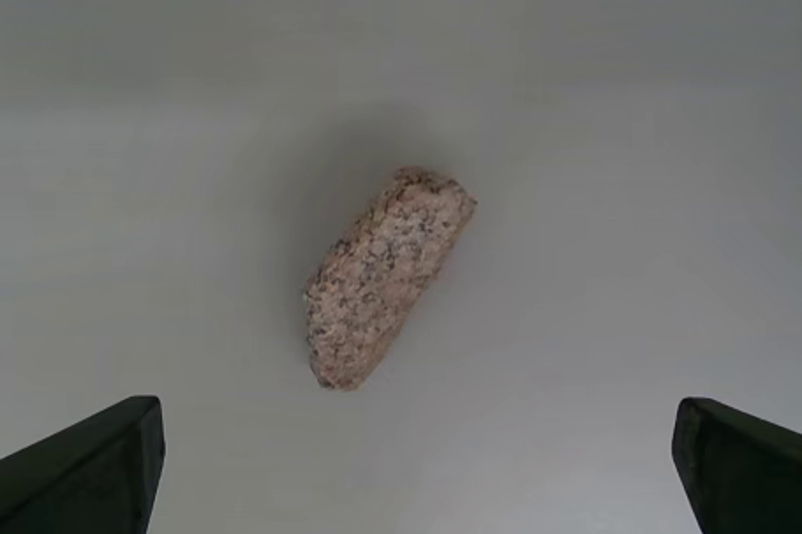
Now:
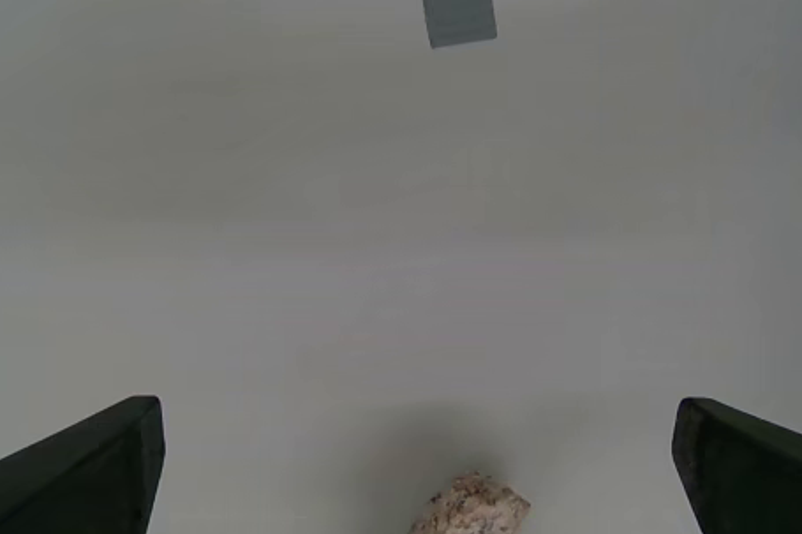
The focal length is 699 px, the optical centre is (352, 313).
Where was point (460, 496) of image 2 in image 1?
[401, 184]
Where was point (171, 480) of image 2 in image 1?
[72, 180]
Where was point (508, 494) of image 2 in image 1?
[453, 185]
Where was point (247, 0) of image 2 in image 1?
out of view
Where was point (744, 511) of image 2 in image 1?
on the gripper
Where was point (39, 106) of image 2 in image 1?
out of view
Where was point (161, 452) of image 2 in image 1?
on the gripper
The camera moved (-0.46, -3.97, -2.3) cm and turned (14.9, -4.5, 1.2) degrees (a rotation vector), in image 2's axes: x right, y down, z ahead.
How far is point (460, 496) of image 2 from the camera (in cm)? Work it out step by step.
In image 1: (401, 184)
Lens distortion: small
Without the rotation = (401, 184) rotated by (-14.9, 4.5, -1.2) degrees = (455, 366)
Disparity in y = 366 − 496 = -130 px
Pixels from centre = 366 − 313 = 53 px
Depth = (focal length × move down − pixels from centre × move ahead) / disparity = (699 × (-3.97) − 53 × (-2.3)) / (-130) = (-2775.03 − (-121.9)) / (-130) = -2653.13 / (-130) = 20.4 cm
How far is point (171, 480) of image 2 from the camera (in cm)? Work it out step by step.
In image 1: (72, 180)
Lens distortion: small
Without the rotation = (72, 180) rotated by (-14.9, 4.5, -1.2) degrees = (137, 370)
Disparity in y = 370 − 480 = -110 px
Pixels from centre = 370 − 313 = 57 px
Depth = (focal length × move down − pixels from centre × move ahead) / disparity = (699 × (-3.97) − 57 × (-2.3)) / (-110) = (-2775.03 − (-131.1)) / (-110) = -2643.93 / (-110) = 24.0 cm
